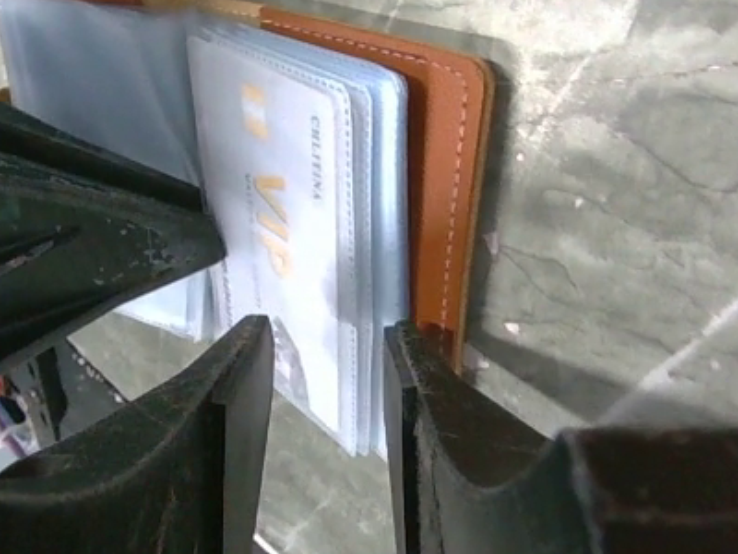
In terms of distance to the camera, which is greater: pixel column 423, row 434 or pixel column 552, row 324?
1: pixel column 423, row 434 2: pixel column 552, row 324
2
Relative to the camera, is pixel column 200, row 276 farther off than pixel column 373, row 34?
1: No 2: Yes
2
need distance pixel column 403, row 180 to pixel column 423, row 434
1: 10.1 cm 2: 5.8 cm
2
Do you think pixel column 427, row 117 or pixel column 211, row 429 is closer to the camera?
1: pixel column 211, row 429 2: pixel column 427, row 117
1
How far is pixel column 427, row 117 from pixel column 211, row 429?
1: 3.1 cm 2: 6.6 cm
2
